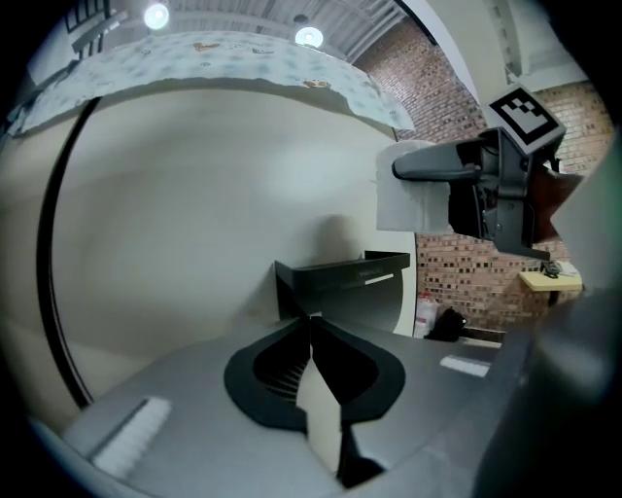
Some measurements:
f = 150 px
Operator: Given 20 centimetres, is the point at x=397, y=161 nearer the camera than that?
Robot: yep
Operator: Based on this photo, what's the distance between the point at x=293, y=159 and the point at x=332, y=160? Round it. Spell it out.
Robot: nine centimetres
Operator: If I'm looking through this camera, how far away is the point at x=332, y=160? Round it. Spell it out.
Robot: twenty-eight centimetres
